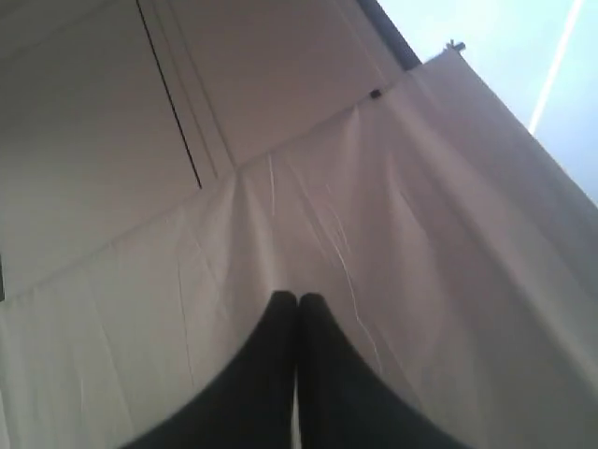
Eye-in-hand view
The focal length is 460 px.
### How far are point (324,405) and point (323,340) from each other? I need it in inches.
0.8 inches

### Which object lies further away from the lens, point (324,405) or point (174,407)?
point (174,407)

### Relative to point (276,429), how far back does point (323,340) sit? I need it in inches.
1.0 inches

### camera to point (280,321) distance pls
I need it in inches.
3.8 inches

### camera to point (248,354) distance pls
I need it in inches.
3.3 inches

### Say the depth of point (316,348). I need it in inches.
3.5 inches

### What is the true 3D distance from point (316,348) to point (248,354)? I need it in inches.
0.5 inches

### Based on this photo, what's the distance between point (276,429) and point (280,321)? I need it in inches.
1.3 inches

